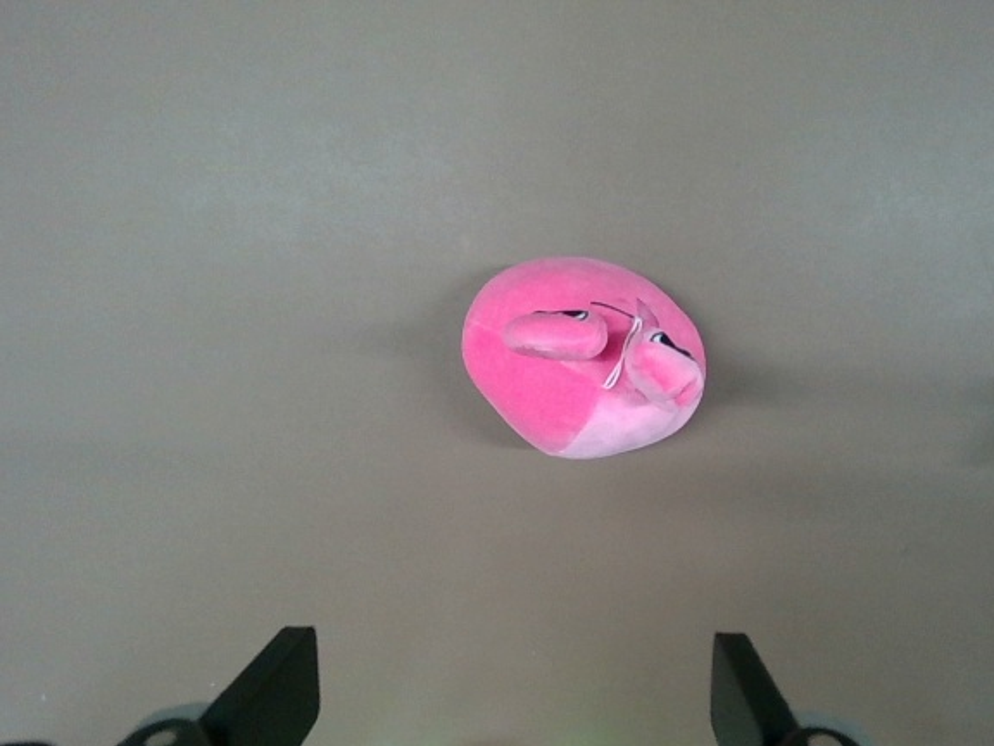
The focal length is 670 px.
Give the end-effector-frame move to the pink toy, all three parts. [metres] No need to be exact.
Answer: Estimate: 0.03 m right, 0.08 m up and 0.24 m forward.
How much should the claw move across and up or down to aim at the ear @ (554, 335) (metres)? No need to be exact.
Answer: I'd say 0.01 m right and 0.09 m up.
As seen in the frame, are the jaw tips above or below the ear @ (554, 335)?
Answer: In the frame, the jaw tips are below the ear @ (554, 335).
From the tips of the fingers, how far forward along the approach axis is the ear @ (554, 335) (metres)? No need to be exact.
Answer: Roughly 0.24 m.
